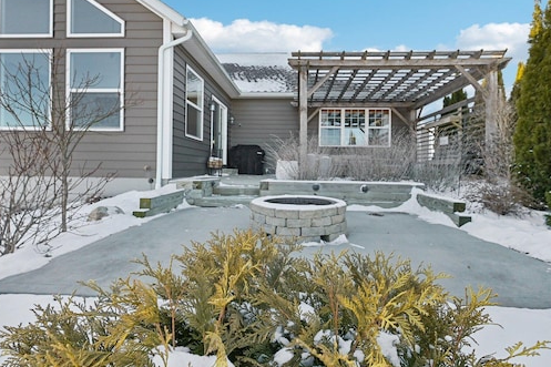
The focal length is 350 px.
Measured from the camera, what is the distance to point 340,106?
12285 millimetres

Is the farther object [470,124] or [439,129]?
[439,129]

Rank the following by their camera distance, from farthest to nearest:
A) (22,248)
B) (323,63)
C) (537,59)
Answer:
1. (323,63)
2. (537,59)
3. (22,248)

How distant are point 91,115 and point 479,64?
8158 millimetres

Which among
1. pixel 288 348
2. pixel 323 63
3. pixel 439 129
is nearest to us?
pixel 288 348

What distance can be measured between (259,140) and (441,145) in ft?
20.0

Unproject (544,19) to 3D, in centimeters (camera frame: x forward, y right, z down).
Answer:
(600, 485, -295)

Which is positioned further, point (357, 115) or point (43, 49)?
point (357, 115)

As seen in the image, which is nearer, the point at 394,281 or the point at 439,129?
the point at 394,281

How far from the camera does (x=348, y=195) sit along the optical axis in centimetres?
621

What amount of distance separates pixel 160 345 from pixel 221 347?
0.68 ft

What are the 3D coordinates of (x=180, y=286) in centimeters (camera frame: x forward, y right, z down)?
(105, -28, 30)

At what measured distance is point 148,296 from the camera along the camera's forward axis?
937mm

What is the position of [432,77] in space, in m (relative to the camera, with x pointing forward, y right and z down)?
(9.37, 4.36, -2.95)

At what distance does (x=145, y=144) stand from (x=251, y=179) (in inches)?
117

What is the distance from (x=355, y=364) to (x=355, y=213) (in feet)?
16.2

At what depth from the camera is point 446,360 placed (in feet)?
3.00

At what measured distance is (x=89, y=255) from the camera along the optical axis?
11.0 ft

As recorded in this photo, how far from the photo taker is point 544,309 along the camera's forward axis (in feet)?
7.31

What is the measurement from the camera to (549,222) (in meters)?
4.35

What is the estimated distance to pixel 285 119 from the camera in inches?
473

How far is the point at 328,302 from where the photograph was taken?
0.99 metres

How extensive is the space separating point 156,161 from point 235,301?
231 inches
